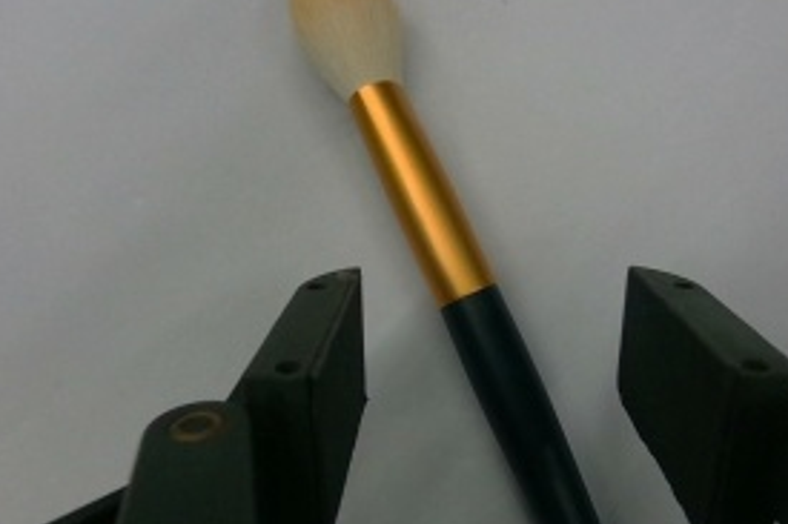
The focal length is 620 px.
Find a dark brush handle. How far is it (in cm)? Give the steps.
Pixel: (500, 367)
Edge pixels: (513, 469), (565, 446)
Span in pixels = sqrt((565 - 513)^2 + (469 - 446)^2) = 57 px
Actual span ≈ 1.1 cm
Distance from the camera = focal length * actual span / span in pixels = 620 * 1.1 / 57 = 12.0 cm
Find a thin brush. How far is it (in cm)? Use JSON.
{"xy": [342, 7], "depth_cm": 12.7}
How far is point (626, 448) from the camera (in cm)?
12.4
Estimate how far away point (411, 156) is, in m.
0.124
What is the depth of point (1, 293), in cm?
13.2
